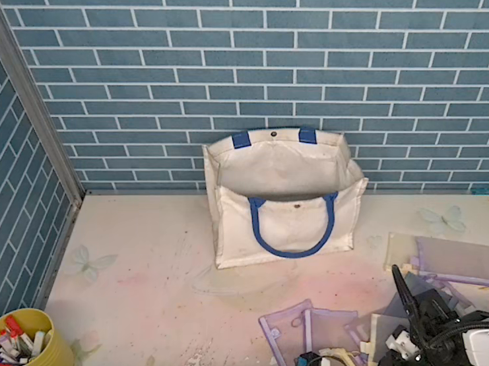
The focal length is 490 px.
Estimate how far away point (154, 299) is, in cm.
104.3
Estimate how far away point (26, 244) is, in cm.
105.0
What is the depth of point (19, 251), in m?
1.017
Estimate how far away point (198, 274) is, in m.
1.079
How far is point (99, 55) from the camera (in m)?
0.984
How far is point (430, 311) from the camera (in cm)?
76.8
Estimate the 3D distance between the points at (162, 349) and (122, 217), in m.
0.396
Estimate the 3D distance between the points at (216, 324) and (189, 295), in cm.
9.5
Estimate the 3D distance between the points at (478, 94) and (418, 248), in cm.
36.1
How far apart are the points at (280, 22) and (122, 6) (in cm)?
29.7
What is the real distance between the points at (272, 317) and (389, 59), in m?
0.582
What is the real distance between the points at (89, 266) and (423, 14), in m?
0.874
